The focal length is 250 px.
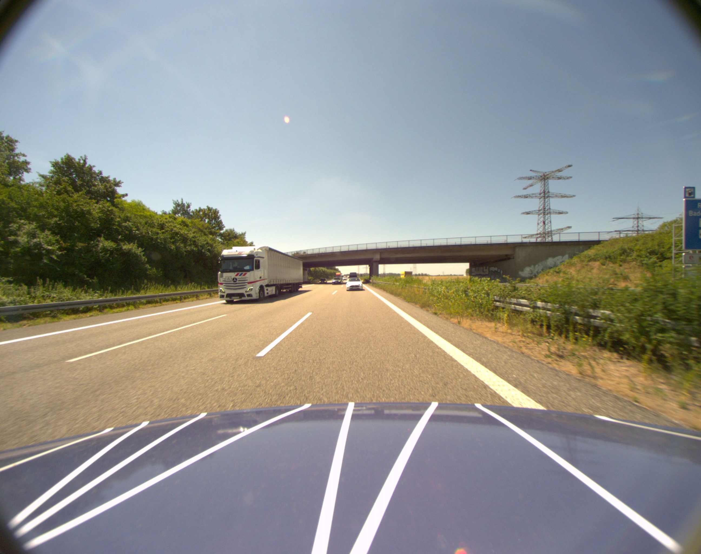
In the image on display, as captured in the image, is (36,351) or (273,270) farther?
(273,270)

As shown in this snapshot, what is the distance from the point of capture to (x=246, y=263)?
18381 millimetres

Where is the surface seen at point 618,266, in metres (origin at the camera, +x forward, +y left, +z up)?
(29.96, -32.38, 1.60)

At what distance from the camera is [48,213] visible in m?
15.6

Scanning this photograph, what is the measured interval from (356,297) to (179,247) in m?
19.1

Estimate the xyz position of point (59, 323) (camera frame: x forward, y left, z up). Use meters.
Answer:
(10.67, 12.70, -1.87)

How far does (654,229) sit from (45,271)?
5983 cm

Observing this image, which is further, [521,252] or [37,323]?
[521,252]

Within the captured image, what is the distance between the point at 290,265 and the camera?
85.1 ft

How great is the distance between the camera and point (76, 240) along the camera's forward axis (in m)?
15.9

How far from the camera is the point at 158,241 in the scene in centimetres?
2233

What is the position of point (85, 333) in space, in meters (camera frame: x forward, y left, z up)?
(8.32, 9.01, -1.82)

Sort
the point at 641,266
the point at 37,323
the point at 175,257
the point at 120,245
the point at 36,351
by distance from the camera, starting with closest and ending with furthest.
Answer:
the point at 36,351 < the point at 37,323 < the point at 120,245 < the point at 175,257 < the point at 641,266

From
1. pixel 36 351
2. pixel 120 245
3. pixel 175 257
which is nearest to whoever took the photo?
pixel 36 351

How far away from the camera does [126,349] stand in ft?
20.1

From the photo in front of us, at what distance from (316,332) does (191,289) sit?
72.9 ft

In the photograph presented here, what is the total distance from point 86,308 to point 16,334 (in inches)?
145

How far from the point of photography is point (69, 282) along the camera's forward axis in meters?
14.7

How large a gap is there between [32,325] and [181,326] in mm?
6922

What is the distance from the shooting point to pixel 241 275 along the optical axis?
16.3m

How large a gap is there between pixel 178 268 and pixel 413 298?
2615 cm

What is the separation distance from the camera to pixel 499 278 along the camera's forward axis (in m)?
43.8
